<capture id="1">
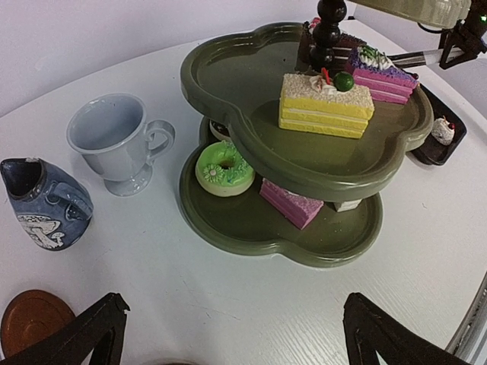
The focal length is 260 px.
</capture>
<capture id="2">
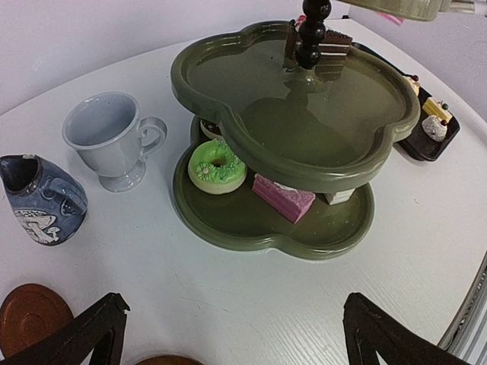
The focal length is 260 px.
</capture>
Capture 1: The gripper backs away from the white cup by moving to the right.
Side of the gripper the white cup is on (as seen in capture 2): left
